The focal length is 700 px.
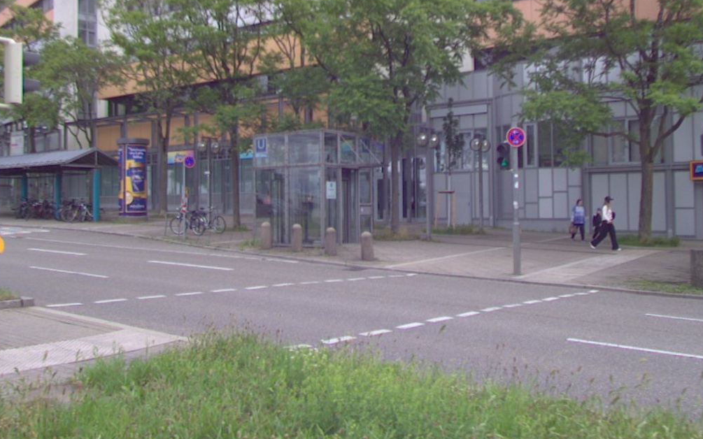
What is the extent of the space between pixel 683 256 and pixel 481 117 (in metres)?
14.7

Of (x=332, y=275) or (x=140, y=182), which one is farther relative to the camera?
(x=140, y=182)

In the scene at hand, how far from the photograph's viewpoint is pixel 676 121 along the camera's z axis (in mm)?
28286

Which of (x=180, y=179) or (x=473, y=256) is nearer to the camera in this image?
(x=473, y=256)

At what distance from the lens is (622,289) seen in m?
13.3

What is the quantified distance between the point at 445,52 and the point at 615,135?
7.59 meters

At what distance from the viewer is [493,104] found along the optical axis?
32.8 meters

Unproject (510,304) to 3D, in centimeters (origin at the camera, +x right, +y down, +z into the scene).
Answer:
(244, 125, 1075)

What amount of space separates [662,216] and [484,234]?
24.6ft

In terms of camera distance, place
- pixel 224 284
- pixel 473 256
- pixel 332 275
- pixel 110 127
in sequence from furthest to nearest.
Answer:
1. pixel 110 127
2. pixel 473 256
3. pixel 332 275
4. pixel 224 284

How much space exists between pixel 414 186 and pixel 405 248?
14.5 metres

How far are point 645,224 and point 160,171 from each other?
2566 cm

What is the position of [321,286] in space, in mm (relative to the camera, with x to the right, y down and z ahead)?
(-551, 1176, 12790)

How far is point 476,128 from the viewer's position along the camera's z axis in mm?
33422

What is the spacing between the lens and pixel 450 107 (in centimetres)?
3398

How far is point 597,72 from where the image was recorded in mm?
30066

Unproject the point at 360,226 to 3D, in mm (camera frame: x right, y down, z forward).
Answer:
(300, 226, 22375)

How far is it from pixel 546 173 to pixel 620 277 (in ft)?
53.8

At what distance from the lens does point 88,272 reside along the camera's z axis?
1445cm

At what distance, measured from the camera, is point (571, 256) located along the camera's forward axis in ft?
66.5

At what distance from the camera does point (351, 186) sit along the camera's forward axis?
22.5 m

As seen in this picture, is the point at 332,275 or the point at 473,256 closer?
the point at 332,275

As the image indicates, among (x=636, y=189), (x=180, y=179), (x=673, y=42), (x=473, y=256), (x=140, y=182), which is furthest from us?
(x=180, y=179)
